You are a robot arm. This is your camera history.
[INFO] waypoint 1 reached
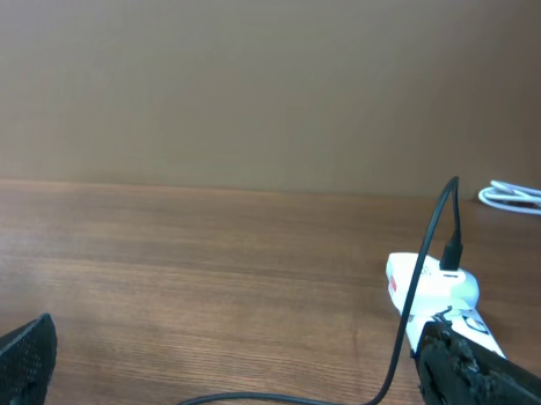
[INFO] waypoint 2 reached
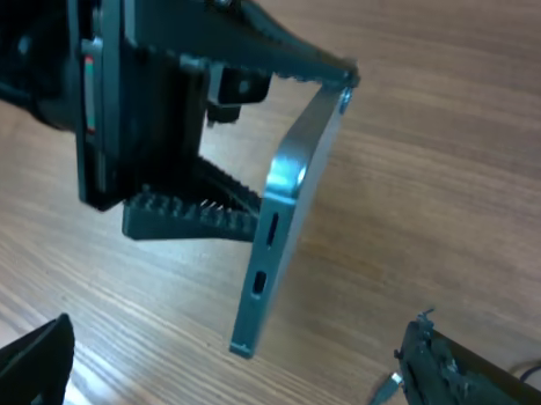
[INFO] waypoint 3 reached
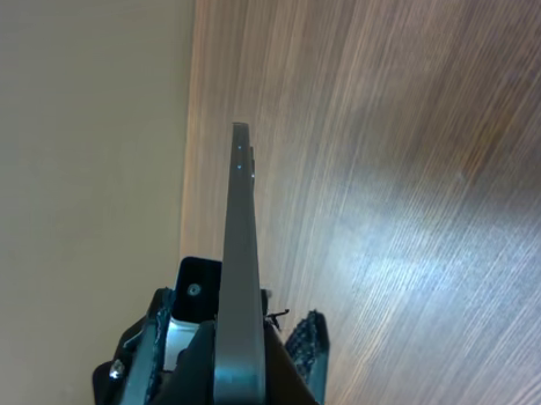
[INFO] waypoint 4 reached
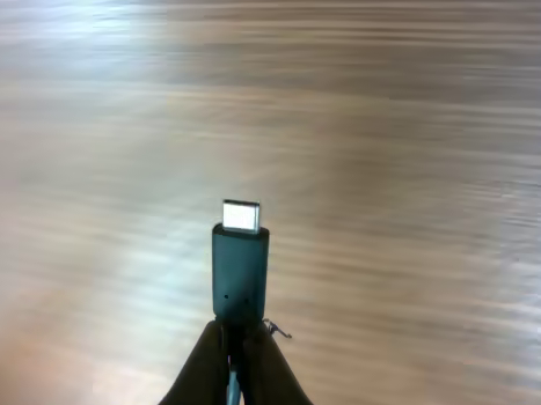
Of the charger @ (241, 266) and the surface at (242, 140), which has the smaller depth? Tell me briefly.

Closer: the charger @ (241, 266)

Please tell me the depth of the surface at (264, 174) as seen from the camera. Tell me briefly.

Estimated at 13.1 centimeters.

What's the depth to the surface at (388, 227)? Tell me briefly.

About 13.0 centimeters.

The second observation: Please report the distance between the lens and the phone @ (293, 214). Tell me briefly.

Roughly 8.8 centimeters.

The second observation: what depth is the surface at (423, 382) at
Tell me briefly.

Maybe 8.8 centimeters.

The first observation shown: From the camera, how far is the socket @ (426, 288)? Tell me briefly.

That's 33.8 centimeters.

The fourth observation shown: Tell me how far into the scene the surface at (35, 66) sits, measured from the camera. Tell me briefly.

Roughly 13.3 centimeters from the viewpoint.

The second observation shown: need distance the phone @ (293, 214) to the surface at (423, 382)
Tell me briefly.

That's roughly 4.8 centimeters.

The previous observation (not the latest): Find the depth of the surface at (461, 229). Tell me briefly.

Its depth is about 35.7 centimeters.

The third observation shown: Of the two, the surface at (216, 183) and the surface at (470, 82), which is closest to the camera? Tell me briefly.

The surface at (470, 82) sits closer.

